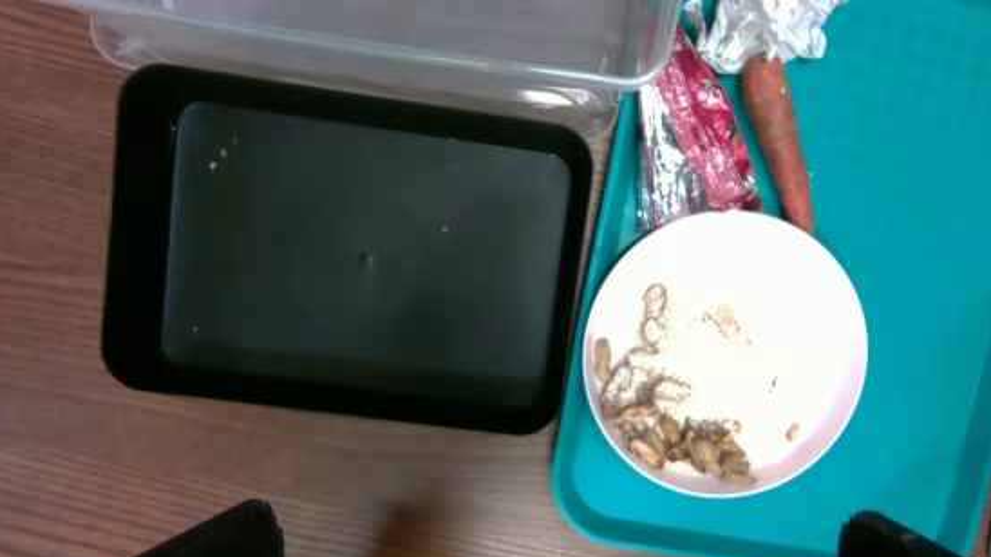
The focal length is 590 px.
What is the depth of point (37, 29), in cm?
35.2
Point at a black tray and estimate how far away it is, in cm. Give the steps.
Pixel: (349, 226)
Edges: (112, 223), (577, 278)
Size in pixels = sqrt((577 - 112)^2 + (278 - 223)^2) = 468 px
True size: about 27.7 cm
Depth = focal length * true size / size in pixels = 590 * 27.7 / 468 = 34.9 cm
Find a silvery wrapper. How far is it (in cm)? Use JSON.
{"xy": [771, 28], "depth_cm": 34.9}
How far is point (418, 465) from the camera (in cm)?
39.3
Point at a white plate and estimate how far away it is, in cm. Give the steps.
Pixel: (735, 259)
Edges: (583, 354), (865, 354)
Size in pixels = 865 - 583 = 282 px
True size: about 18.6 cm
Depth = focal length * true size / size in pixels = 590 * 18.6 / 282 = 38.9 cm
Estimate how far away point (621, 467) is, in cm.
40.2
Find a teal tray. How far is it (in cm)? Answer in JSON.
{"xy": [944, 96], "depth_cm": 39.0}
